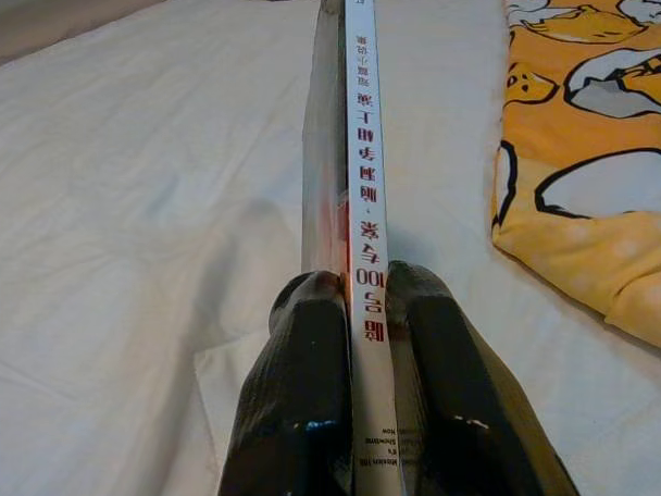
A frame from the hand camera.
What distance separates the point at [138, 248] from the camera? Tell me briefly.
Close to 0.311 m.
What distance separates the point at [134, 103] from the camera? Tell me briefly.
Close to 0.524 m.
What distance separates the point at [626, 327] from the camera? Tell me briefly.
Close to 0.216 m.
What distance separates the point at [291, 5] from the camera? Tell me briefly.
Close to 0.832 m.
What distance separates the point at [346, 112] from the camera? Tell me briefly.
Close to 0.105 m.
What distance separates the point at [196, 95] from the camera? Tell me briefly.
Close to 0.527 m.
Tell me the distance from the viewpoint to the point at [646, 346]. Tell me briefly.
The depth is 0.215 m.
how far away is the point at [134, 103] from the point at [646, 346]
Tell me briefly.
They're about 0.542 m apart.
